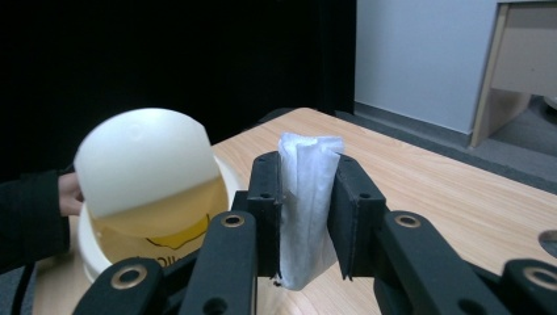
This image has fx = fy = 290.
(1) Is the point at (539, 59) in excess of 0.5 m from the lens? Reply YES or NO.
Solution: YES
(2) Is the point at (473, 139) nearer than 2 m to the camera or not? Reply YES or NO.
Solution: YES
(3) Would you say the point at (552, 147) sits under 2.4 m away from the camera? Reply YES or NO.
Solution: YES
